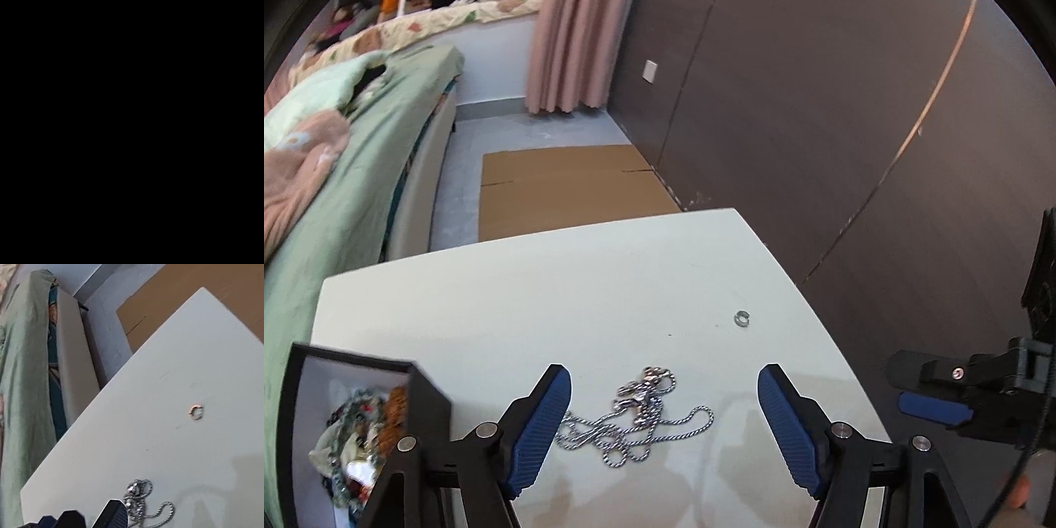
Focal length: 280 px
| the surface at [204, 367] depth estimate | 243 mm |
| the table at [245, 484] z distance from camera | 177 mm |
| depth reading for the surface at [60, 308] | 1291 mm |
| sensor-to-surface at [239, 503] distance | 175 mm |
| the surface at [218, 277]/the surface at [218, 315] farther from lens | the surface at [218, 277] |
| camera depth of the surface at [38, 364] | 831 mm |
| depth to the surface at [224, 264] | 945 mm |
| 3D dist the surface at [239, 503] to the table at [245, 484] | 15 mm |
